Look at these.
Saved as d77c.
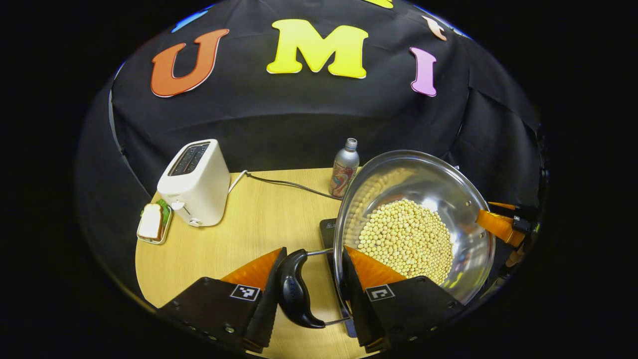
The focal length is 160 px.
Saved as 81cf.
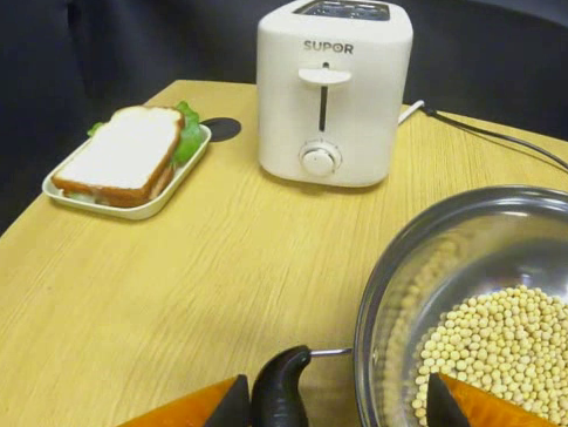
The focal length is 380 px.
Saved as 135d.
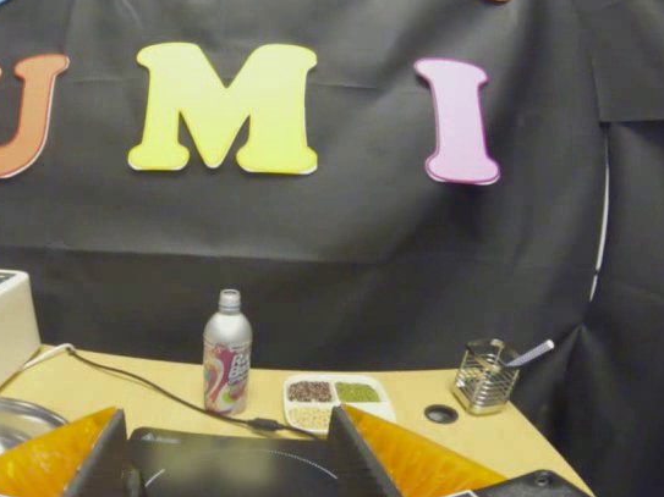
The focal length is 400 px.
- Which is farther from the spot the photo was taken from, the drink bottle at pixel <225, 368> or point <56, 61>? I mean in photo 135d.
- point <56, 61>
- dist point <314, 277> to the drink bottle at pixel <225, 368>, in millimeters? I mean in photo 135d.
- 327 millimetres
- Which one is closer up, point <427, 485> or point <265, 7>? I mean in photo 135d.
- point <427, 485>
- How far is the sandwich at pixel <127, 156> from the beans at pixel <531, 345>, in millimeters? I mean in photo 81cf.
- 341 millimetres
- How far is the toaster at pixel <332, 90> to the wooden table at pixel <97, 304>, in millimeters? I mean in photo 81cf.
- 225 millimetres
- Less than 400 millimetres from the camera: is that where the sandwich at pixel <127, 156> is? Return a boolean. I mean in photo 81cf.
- true
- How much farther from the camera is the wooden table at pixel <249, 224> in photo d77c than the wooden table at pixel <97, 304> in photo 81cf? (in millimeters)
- 83 millimetres
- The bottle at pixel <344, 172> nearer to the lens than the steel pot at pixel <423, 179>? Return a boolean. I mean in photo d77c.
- false
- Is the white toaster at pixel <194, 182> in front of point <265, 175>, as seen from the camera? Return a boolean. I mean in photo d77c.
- true
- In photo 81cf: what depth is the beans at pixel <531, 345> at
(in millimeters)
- 188 millimetres
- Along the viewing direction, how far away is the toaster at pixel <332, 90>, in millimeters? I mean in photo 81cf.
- 237 millimetres
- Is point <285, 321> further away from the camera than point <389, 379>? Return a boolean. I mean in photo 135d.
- true
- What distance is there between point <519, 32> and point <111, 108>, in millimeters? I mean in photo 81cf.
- 646 millimetres
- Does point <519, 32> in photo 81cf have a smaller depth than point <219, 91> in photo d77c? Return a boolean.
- false
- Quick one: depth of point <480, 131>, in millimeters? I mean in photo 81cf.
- 383 millimetres
